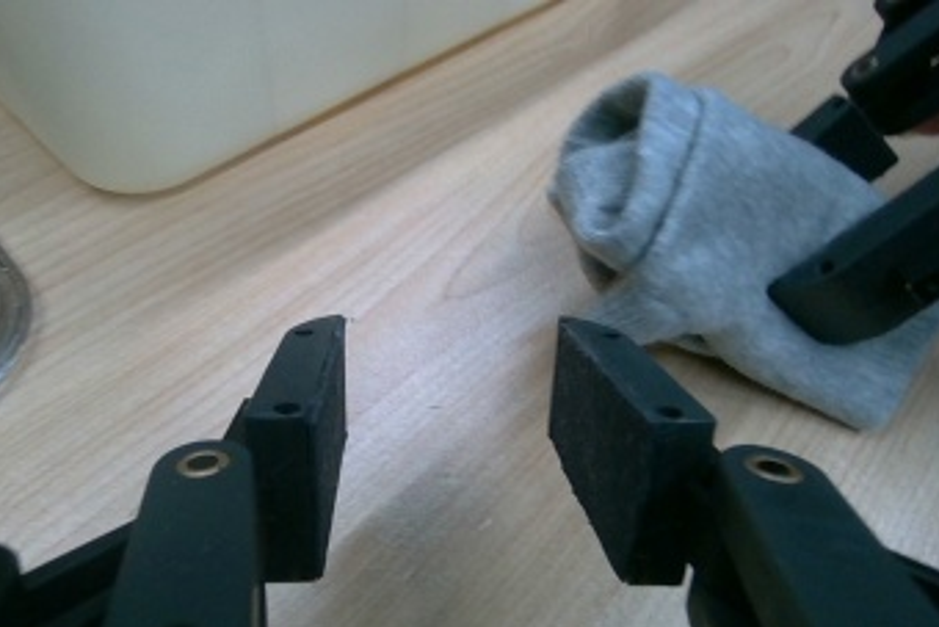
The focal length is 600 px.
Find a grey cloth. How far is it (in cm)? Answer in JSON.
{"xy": [700, 200], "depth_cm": 11.8}
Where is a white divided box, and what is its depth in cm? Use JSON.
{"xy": [150, 87], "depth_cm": 15.2}
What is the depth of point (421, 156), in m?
0.196
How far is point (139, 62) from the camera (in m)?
0.146
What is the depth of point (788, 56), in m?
0.241
